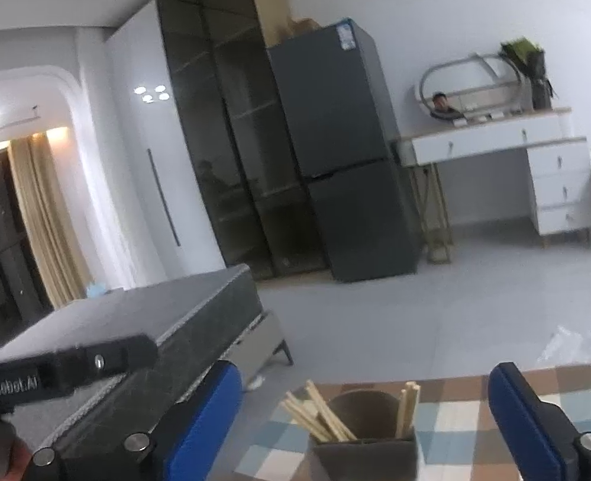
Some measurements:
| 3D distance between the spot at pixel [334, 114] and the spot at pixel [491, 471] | 1.7 meters |
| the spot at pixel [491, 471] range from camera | 0.3 meters |
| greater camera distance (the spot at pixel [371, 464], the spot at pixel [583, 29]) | the spot at pixel [583, 29] |
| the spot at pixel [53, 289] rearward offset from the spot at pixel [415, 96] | 1.5 meters |
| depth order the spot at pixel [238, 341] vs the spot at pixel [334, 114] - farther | the spot at pixel [334, 114] |
